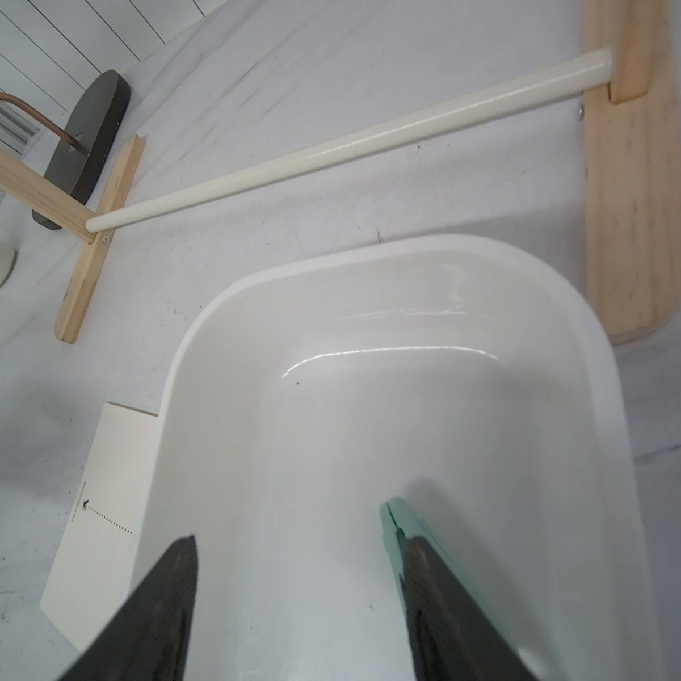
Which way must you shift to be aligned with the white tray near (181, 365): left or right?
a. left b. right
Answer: a.
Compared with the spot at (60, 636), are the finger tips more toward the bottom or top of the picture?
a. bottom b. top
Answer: b.
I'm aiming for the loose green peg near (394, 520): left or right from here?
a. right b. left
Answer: a.
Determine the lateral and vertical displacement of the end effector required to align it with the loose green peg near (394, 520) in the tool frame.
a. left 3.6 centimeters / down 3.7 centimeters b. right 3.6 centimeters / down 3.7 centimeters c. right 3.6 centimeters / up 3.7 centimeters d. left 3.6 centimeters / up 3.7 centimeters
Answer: b.
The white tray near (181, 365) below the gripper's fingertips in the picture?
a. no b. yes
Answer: a.
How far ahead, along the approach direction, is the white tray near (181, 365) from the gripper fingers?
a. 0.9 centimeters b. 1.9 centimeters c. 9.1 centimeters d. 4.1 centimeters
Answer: c.
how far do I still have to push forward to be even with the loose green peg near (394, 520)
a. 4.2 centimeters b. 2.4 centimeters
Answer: a.
